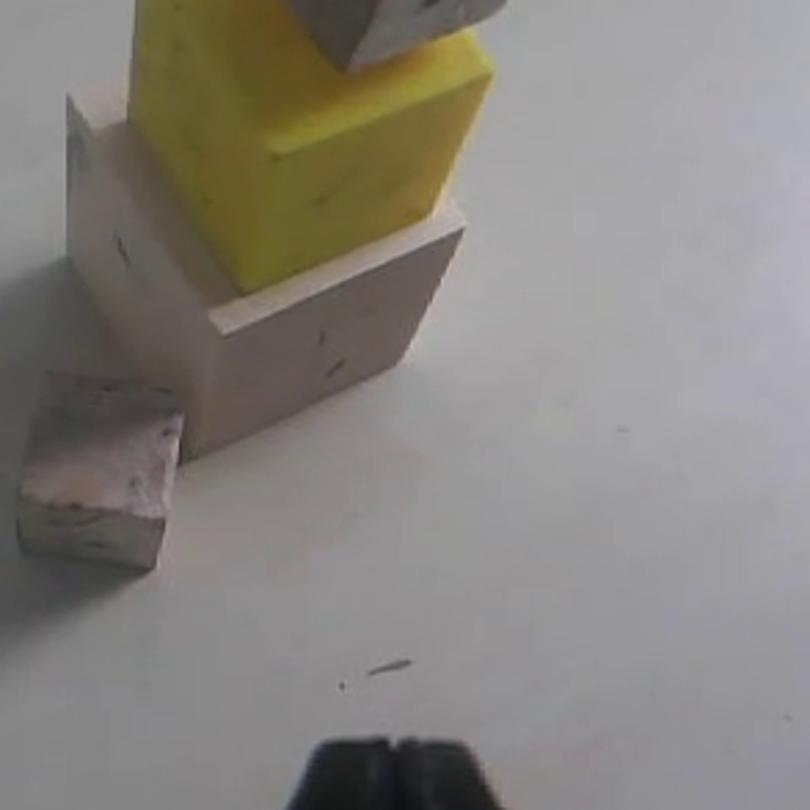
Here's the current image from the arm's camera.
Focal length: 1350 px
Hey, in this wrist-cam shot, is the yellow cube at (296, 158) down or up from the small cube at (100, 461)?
Up.
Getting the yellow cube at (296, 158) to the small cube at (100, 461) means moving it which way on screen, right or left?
Left.
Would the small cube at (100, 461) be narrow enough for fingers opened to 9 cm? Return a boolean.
True
